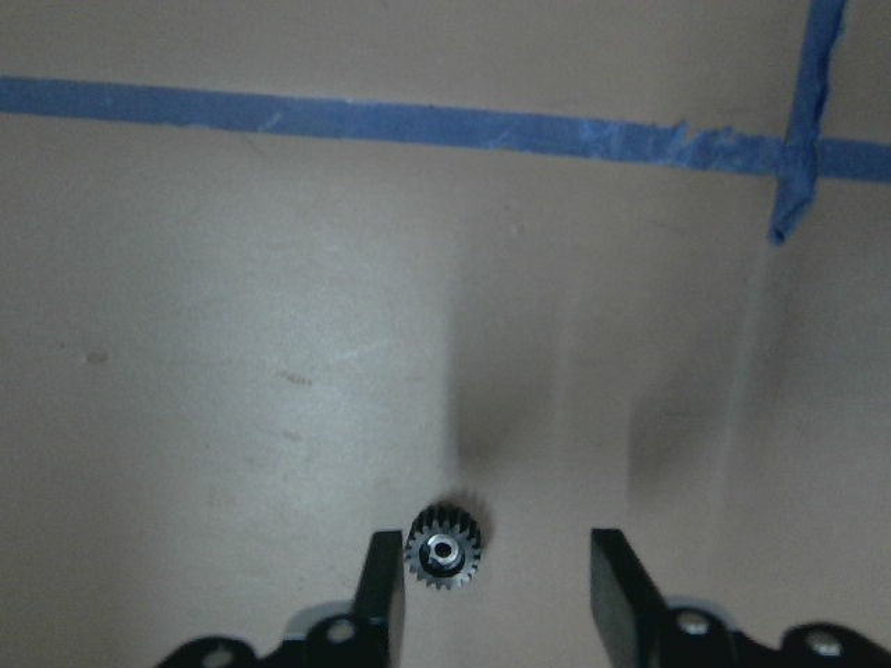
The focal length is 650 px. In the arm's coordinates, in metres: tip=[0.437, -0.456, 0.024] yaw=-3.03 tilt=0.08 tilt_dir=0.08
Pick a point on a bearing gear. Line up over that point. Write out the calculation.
Bearing gear: at (443, 546)
Going straight down, the gripper lands at: (496, 516)
Gap right in the image ≈ -0.016 m
Gap up in the image ≈ -0.006 m
Image right, in the arm's axes = (cos(yaw), sin(yaw)) = (cos(-3.03), sin(-3.03)) = (-0.994, -0.111)
Image up, in the arm's axes = (-sin(yaw), cos(yaw)) = (0.111, -0.994)
Move = gap right × image right + gap up × image up = -0.016 × (-0.994, -0.111) + (-0.006) × (0.111, -0.994) = (0.015, 0.008) m
New position = tip + move = (0.437, -0.456) + (0.015, 0.008) = (0.452, -0.448) m
Distance to move = √(0.015² + 0.008²) = 0.017 m
Lined up before the move (within 0.02 m)? 0.017 < 0.02, so yes
